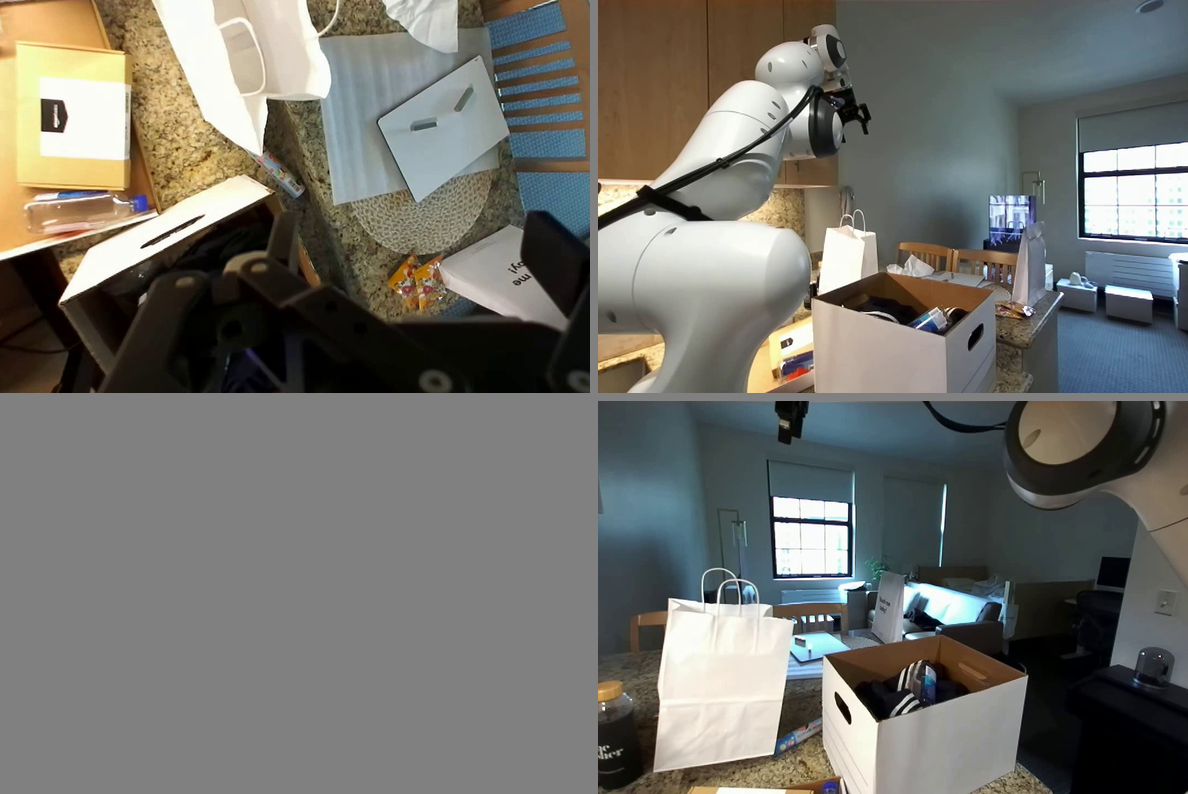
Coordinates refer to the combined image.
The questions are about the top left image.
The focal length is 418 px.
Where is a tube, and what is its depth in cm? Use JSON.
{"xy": [279, 174], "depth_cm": 86.9}
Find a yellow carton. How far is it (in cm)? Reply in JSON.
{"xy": [73, 68], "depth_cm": 68.9}
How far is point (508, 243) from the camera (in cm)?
95.2
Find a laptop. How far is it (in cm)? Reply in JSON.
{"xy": [445, 128], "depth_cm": 89.6}
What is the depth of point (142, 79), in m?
0.774
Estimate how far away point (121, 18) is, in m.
0.753
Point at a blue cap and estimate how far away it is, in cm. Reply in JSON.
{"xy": [140, 204], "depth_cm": 75.1}
